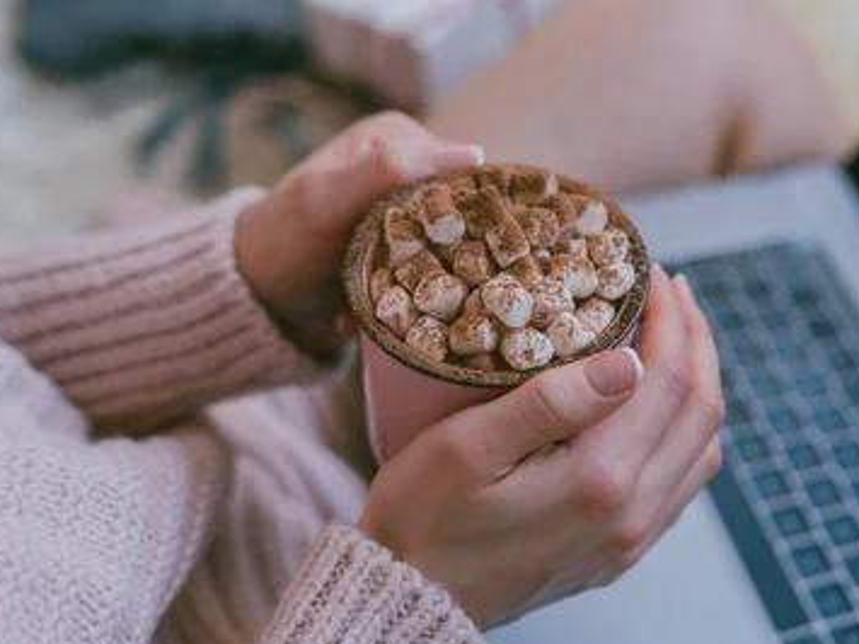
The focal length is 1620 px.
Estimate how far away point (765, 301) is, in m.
0.711
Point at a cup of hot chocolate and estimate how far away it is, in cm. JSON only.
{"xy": [485, 291], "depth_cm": 49.0}
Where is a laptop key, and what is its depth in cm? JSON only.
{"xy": [758, 555], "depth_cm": 63.0}
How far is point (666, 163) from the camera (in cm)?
76.1
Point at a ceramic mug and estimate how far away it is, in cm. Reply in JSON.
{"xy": [446, 383], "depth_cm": 48.5}
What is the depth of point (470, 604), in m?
0.513
